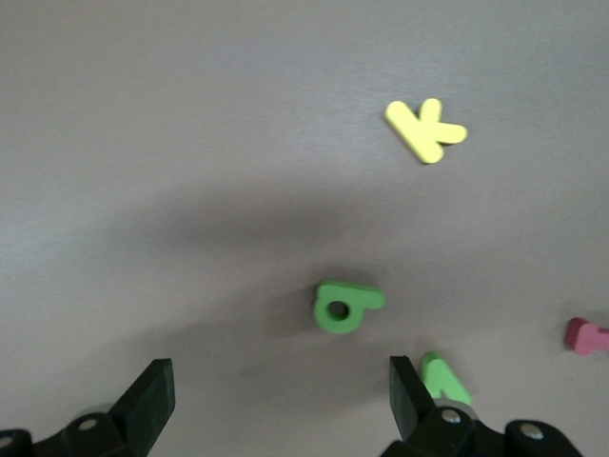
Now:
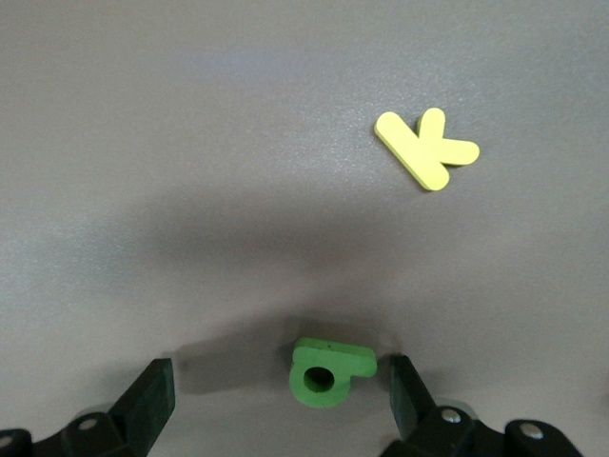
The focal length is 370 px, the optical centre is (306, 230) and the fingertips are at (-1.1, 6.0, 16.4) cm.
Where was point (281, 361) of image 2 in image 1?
[307, 297]
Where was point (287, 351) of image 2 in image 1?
[312, 289]
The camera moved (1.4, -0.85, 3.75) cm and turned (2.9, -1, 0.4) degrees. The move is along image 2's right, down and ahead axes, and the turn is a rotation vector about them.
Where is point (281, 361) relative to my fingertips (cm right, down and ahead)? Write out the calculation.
In image 1: (307, 297)
Lens distortion: small
With the camera's turn undone = (307, 297) rotated by (-2.9, 1, -0.4) degrees = (314, 317)
Parallax in y = 317 - 361 = -44 px
Pixels from centre = 317 - 230 = 87 px
Depth = (focal length * move down - pixels from centre * move ahead) / parallax = (370 * (-0.85) - 87 * 3.75) / (-44) = (-314.5 - 326.25) / (-44) = -640.75 / (-44) = 14.6 cm
Right of the camera = (x - centre x) * depth / focal length = (281 - 306) * 14.6 / 370 = -1.0 cm
Down from the camera = (y - centre y) * depth / focal length = (361 - 230) * 14.6 / 370 = 5.2 cm
From the fingertips = (right, down, depth) - fingertips = (-1.0, 5.2, 14.6) - (-1.1, 6.0, 16.4) = (0.1, -0.8, -1.8) cm
Between the fingers? maybe
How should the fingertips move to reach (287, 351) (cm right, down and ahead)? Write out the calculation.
In image 1: (312, 289)
Lens distortion: small
With the camera's turn undone = (312, 289) rotated by (-2.9, 1, -0.4) degrees = (319, 308)
Parallax in y = 308 - 351 = -43 px
Pixels from centre = 308 - 230 = 78 px
Depth = (focal length * move down - pixels from centre * move ahead) / parallax = (370 * (-0.85) - 78 * 3.75) / (-43) = (-314.5 - 292.5) / (-43) = -607 / (-43) = 14.1 cm
Right of the camera = (x - centre x) * depth / focal length = (287 - 306) * 14.1 / 370 = -0.7 cm
Down from the camera = (y - centre y) * depth / focal length = (351 - 230) * 14.1 / 370 = 4.6 cm
From the fingertips = (right, down, depth) - fingertips = (-0.7, 4.6, 14.1) - (-1.1, 6.0, 16.4) = (0.4, -1.4, -2.3) cm
Between the fingers? maybe
